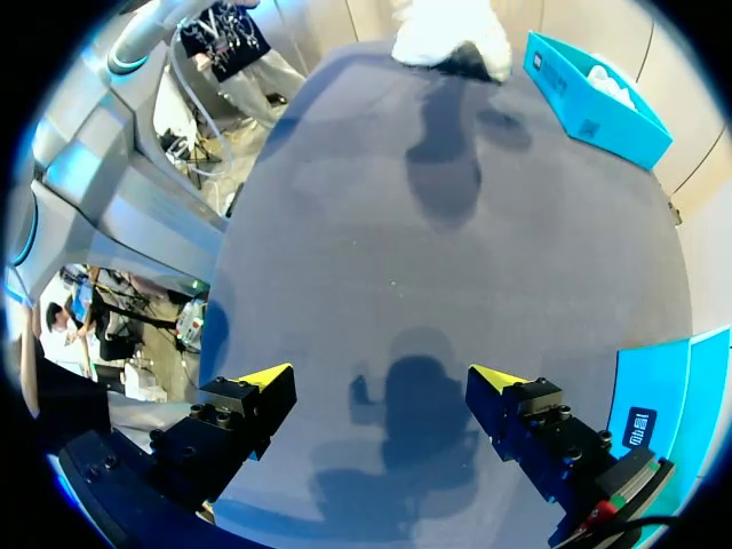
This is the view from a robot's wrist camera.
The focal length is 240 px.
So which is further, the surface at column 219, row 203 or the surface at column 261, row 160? That would be the surface at column 219, row 203.
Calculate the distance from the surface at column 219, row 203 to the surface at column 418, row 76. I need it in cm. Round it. 174 cm or so.
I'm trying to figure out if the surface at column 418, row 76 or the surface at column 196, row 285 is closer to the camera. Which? The nearer one is the surface at column 418, row 76.
